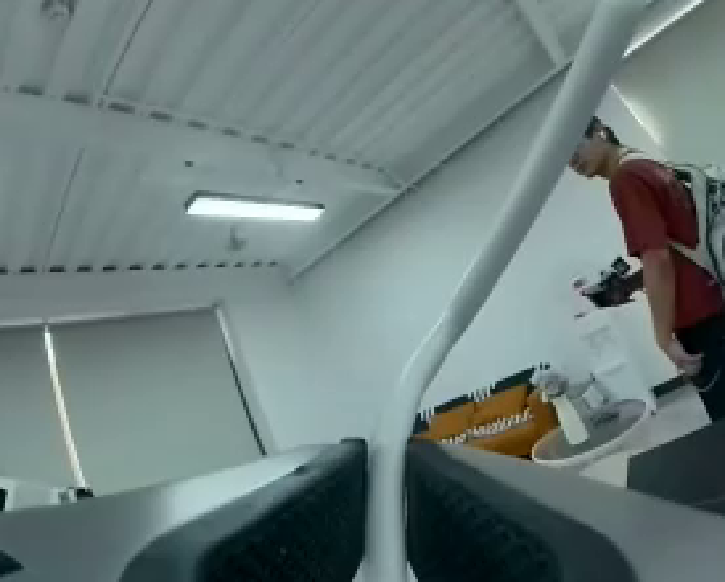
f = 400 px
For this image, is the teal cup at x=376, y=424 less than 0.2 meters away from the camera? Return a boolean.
I don't see any teal cup in this image.
